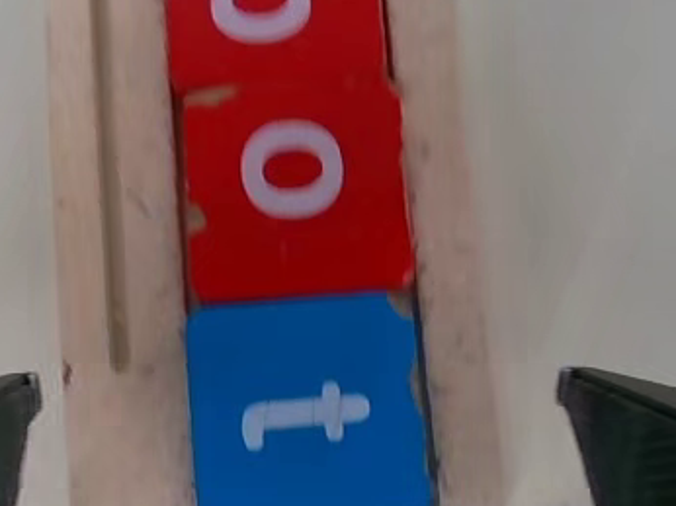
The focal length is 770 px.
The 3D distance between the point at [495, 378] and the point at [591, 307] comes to 1.8 cm.
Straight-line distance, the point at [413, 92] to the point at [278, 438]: 5.2 cm.
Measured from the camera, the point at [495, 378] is 11.6 cm away.
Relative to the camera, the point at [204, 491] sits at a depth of 9.4 cm.
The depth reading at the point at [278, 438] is 9.6 cm.
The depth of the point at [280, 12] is 11.1 cm.
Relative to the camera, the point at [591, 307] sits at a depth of 11.9 cm.
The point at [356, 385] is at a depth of 9.8 cm.
